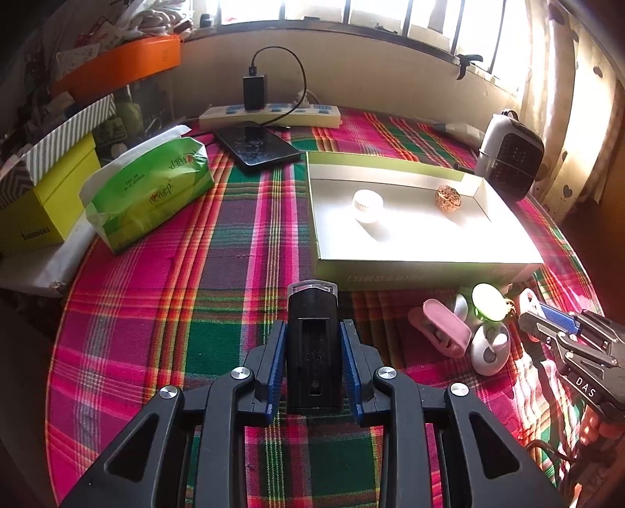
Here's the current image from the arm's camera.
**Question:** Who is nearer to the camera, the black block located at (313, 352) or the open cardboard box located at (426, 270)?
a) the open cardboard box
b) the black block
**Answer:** b

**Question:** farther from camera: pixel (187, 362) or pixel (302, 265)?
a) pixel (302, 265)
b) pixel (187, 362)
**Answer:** a

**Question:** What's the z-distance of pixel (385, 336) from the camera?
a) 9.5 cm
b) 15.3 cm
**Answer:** b

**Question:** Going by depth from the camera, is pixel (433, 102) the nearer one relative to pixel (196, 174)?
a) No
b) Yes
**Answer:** a

